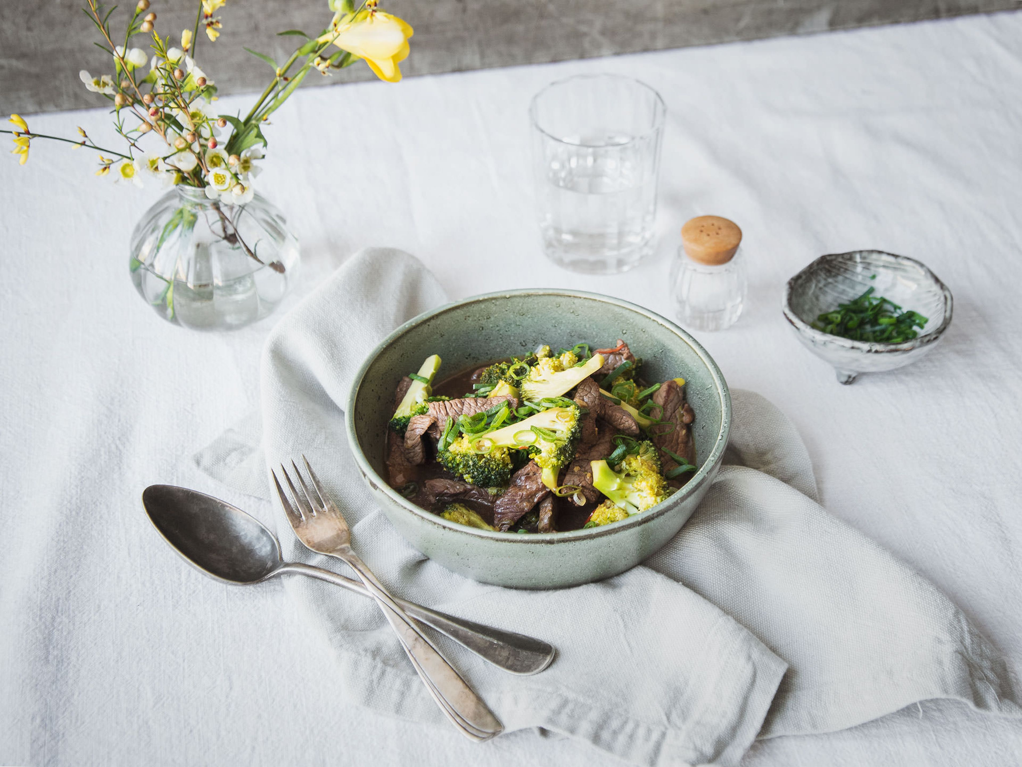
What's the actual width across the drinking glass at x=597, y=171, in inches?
It measures about 3 inches.

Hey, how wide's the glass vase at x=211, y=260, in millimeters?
Maybe 85 millimeters.

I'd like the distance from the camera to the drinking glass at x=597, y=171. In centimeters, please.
I'd estimate 68 centimeters.

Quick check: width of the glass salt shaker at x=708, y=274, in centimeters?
Looks like 4 centimeters.

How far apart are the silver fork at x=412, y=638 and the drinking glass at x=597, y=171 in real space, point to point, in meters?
Straight line: 0.32 meters.

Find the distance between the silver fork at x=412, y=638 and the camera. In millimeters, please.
Somewhere near 468 millimeters.

